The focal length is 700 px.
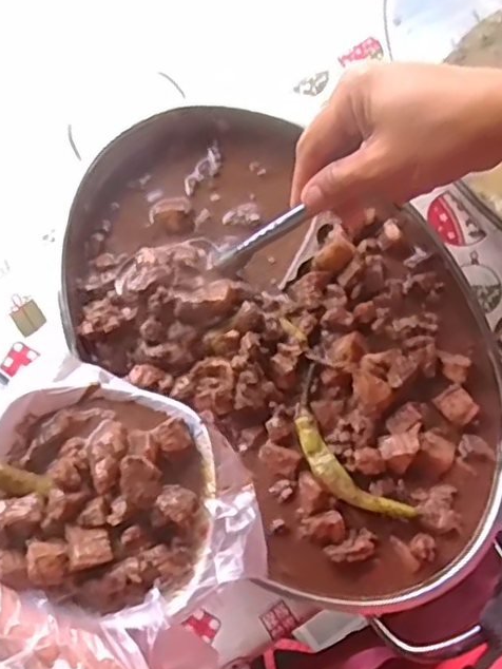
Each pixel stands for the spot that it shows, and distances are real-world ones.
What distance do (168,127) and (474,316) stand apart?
0.23 metres

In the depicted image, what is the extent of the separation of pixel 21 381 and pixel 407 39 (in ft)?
1.13

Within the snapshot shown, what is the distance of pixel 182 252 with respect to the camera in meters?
0.44

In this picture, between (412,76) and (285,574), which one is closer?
(412,76)

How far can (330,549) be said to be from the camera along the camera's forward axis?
0.39 metres

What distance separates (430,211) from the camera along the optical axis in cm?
50.2

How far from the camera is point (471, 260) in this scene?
1.618ft

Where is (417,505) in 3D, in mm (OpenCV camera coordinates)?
(97, 100, 403)

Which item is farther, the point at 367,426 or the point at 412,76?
the point at 367,426

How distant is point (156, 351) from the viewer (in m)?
0.41

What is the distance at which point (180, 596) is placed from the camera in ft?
1.00

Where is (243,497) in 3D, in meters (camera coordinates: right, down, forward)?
(-0.004, 0.079, 0.332)

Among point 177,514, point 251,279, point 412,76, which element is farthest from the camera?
point 251,279

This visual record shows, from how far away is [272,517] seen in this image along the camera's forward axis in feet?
1.31

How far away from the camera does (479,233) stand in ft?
1.61

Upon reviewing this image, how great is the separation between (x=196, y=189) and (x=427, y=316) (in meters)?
0.17

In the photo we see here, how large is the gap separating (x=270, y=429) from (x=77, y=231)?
0.592ft

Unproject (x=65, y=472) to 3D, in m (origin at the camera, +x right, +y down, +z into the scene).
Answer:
(-0.084, 0.062, 0.311)

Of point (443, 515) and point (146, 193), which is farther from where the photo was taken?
point (146, 193)

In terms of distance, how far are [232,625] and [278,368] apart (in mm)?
166

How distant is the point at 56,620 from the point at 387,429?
8.55 inches

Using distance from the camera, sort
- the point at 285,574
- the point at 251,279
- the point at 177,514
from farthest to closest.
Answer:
the point at 251,279
the point at 285,574
the point at 177,514

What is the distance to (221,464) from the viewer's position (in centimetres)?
33.5
